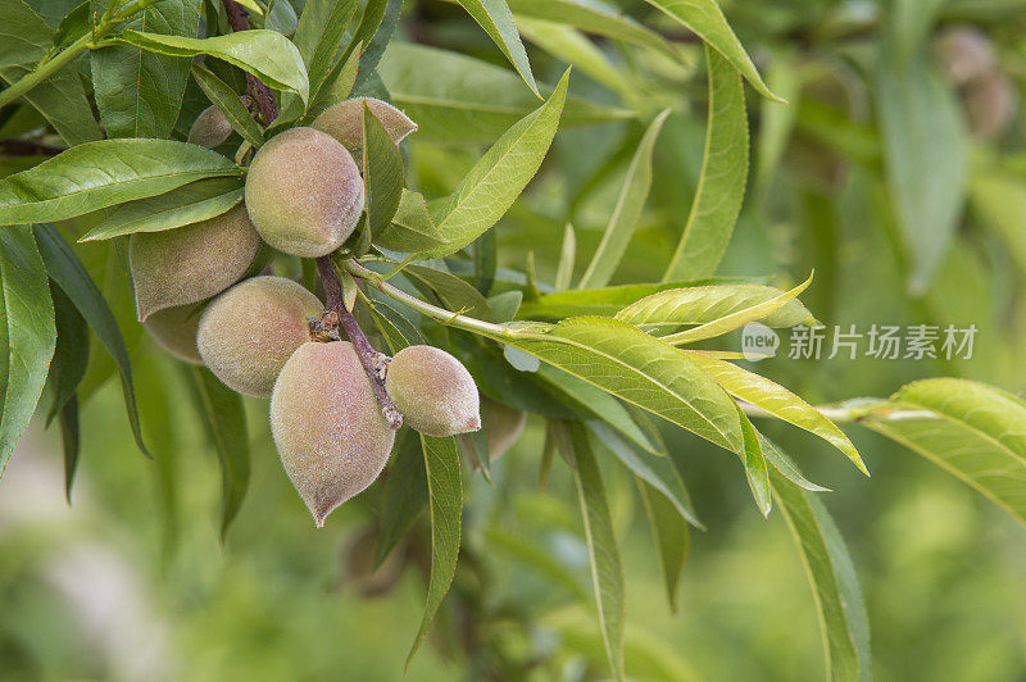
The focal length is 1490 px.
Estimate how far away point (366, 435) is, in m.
0.305
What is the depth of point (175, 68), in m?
0.314
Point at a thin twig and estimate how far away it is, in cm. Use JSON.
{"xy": [358, 340], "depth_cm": 31.3}
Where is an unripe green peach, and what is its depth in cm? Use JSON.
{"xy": [328, 426], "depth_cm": 30.1}
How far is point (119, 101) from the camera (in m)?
0.314
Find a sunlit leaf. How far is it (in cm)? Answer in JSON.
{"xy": [714, 177], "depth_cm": 38.9}
